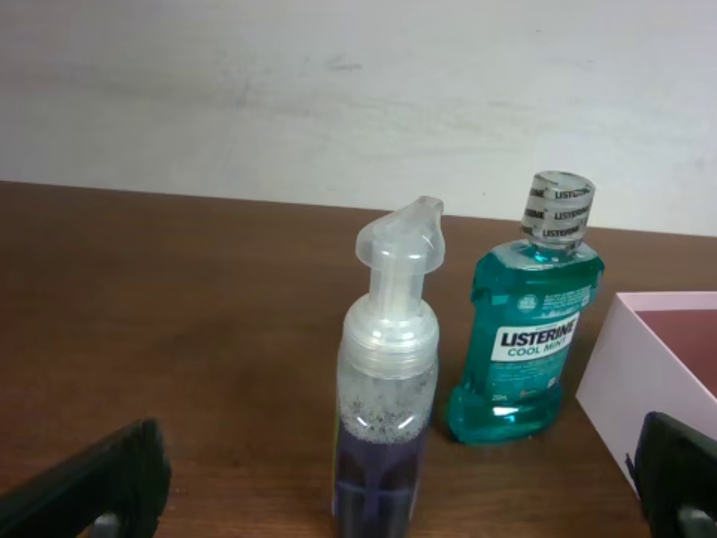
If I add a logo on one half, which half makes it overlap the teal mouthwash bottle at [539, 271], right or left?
Right.
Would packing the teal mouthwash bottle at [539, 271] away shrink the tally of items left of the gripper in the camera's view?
No.
